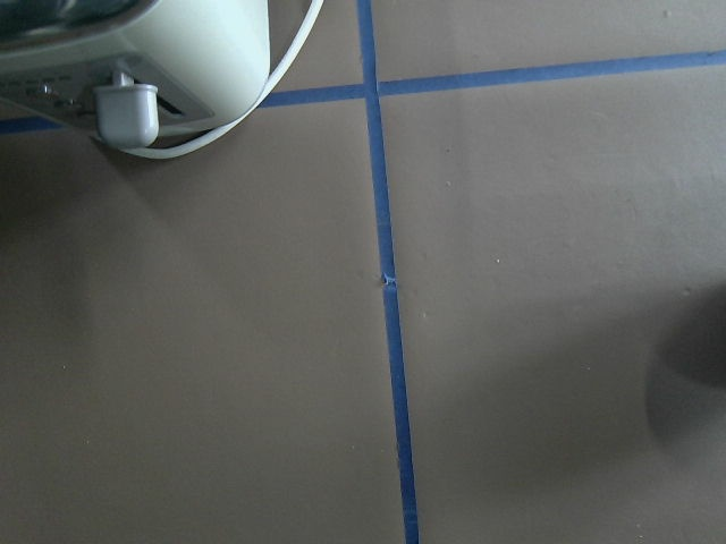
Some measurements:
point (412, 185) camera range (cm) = 37
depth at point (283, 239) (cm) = 37
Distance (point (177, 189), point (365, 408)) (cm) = 20
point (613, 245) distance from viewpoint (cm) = 37
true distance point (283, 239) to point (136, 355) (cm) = 13
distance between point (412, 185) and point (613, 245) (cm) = 15
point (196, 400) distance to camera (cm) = 38
